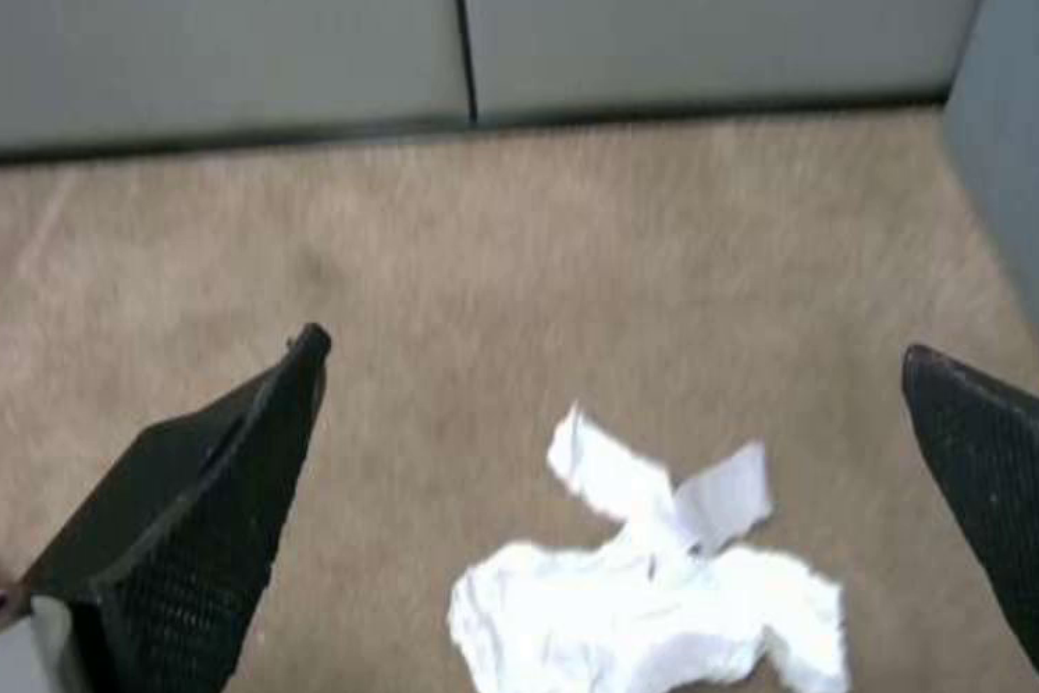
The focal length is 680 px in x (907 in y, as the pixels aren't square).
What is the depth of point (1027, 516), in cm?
9.2
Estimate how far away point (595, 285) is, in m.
0.50
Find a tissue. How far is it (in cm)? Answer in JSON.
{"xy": [636, 615], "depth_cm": 34.4}
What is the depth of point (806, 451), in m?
0.41
